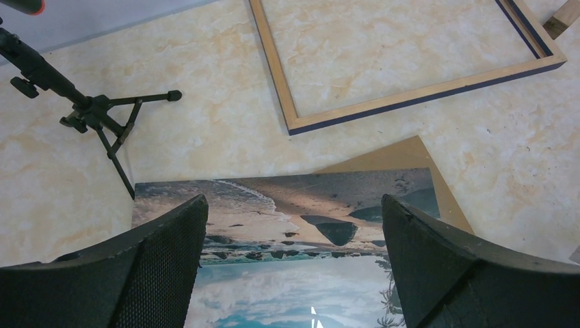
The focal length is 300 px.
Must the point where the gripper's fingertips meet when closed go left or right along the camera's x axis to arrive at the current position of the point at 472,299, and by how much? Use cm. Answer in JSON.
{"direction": "right", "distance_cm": 4.4}

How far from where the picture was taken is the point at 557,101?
1.437 feet

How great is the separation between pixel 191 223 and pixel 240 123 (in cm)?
32.3

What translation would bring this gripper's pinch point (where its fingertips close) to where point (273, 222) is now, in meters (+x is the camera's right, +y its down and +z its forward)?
(-0.027, 0.055, 0.227)

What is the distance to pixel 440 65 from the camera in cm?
46.5

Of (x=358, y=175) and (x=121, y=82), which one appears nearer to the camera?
(x=358, y=175)

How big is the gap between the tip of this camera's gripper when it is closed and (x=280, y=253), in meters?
0.23

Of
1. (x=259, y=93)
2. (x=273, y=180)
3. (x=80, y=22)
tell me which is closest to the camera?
(x=273, y=180)

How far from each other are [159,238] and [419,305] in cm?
9.2

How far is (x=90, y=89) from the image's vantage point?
0.46 meters

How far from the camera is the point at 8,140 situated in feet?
1.41

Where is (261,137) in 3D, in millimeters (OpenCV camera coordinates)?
(-48, -38, 424)

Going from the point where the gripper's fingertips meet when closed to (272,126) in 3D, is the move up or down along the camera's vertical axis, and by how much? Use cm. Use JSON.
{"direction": "up", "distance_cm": 7.4}

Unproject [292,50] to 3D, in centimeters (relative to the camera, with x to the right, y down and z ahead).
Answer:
(-0.4, -18.4, 47.9)

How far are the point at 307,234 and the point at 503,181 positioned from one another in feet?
0.90

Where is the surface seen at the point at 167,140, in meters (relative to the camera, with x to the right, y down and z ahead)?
(-0.184, -0.034, 0.425)

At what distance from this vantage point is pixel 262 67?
469mm

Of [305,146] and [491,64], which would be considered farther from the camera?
[491,64]

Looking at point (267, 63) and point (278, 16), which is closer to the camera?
point (267, 63)

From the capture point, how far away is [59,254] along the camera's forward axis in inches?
14.54

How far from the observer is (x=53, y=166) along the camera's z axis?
1.355 ft

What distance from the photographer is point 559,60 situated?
1.454ft

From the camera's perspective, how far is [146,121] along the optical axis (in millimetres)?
436

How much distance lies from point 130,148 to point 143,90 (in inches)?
3.90

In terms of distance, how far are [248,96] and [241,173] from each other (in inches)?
4.84

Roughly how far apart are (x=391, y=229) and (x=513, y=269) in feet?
0.24

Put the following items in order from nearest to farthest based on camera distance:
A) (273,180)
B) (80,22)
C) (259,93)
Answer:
(273,180) → (259,93) → (80,22)
